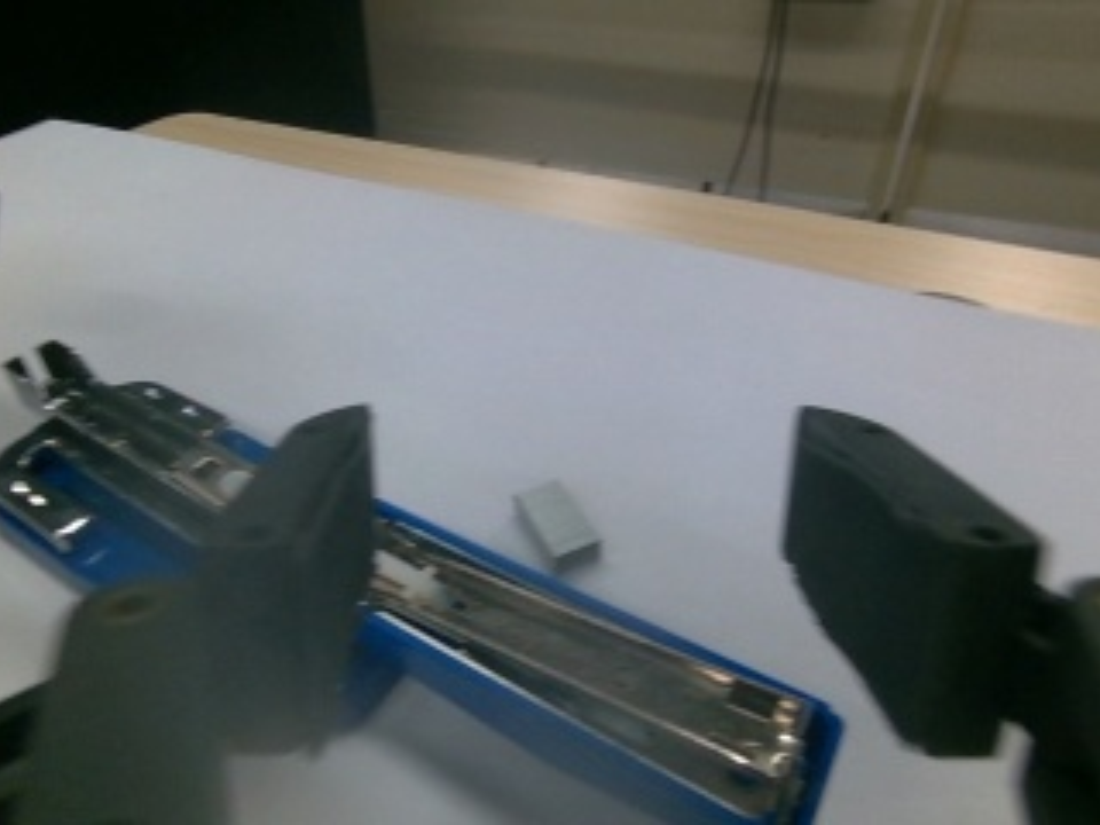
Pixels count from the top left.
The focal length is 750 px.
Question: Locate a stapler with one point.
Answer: [562, 634]

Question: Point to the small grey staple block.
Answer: [558, 520]

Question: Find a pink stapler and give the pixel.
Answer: No pink stapler in this image.

